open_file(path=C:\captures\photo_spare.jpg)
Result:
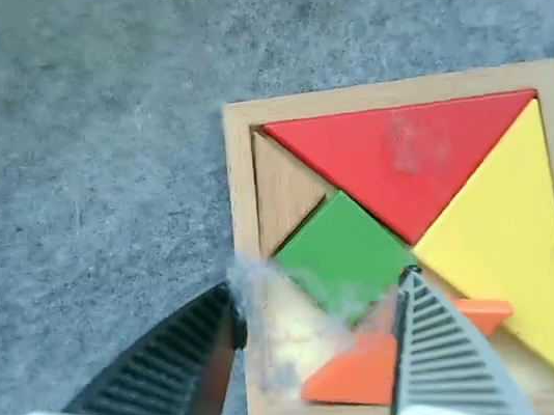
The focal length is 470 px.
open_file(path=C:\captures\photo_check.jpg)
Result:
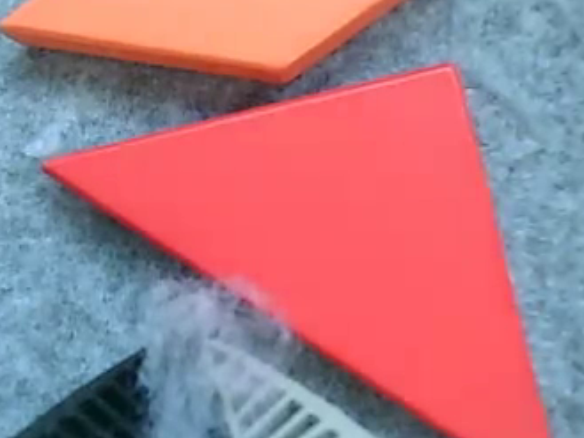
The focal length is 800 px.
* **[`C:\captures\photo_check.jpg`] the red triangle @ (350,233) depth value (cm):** 12.2
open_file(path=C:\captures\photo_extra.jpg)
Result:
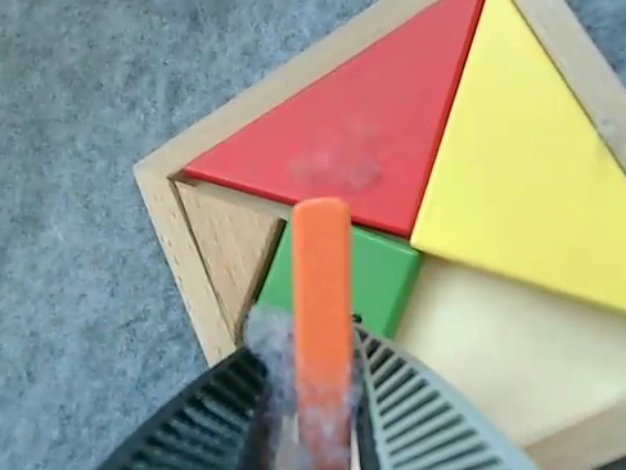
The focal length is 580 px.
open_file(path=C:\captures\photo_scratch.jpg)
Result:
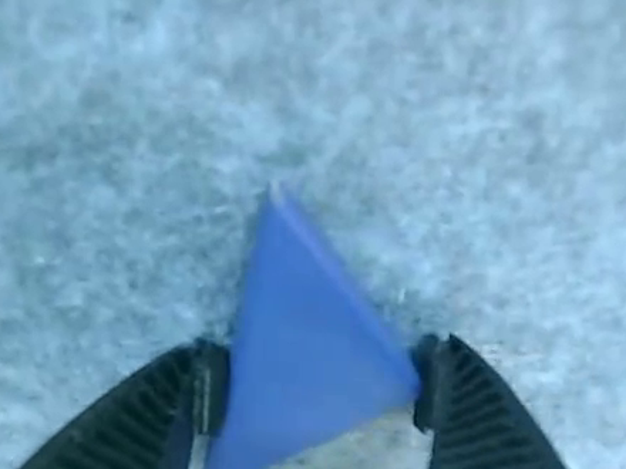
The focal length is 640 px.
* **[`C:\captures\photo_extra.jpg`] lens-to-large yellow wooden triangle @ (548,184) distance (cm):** 12.8
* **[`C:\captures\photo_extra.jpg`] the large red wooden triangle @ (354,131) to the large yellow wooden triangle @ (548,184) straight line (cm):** 4.9
